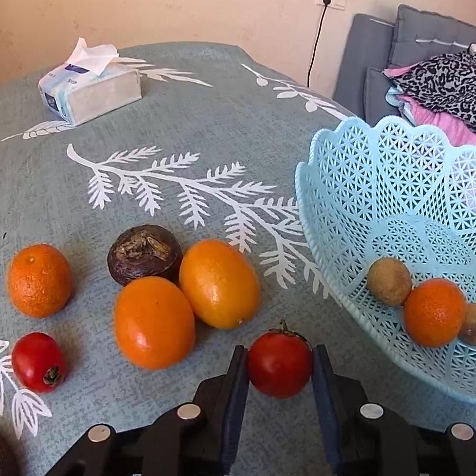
**In the photo, does the tissue pack lie right or left of the red tomato seen at column 279, row 364?**
left

**Hey, how would you shift the light blue lattice basket seen at column 454, row 190 so it ends up where the red tomato seen at column 279, row 364 is? Use the camera's left/right, up/down and forward/back.**
150 millimetres left, then 108 millimetres down, then 109 millimetres back

**To bring the tissue pack over to the light blue lattice basket seen at column 454, row 190, does the robot need to move it down or up in the image?**
down

**Camera-relative depth: does the red tomato seen at column 279, row 364 move closer or farther to get to the tissue pack?**
farther

**I'm curious, is the red tomato seen at column 279, row 364 wider than 50 millimetres? Answer yes or no.**
no

